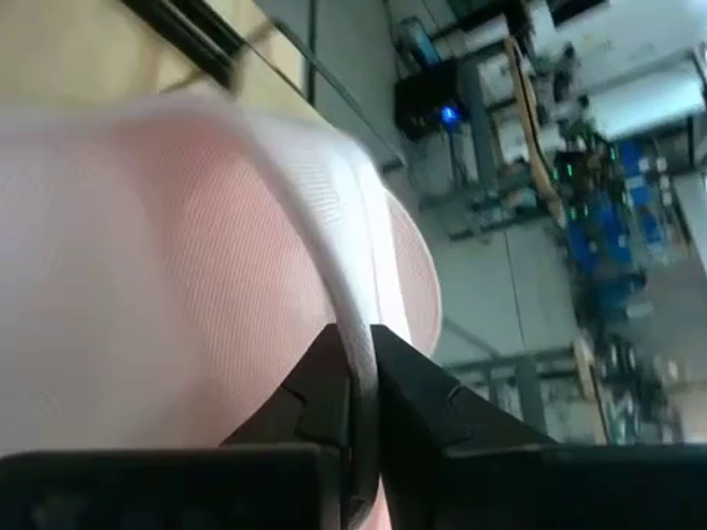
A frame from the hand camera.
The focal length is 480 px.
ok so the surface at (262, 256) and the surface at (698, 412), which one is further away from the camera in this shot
The surface at (698, 412)
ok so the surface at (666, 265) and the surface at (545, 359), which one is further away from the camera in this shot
The surface at (666, 265)
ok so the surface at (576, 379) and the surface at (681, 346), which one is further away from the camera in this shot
The surface at (681, 346)
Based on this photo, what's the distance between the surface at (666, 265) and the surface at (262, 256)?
5.67 m
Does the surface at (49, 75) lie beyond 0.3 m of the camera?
Yes
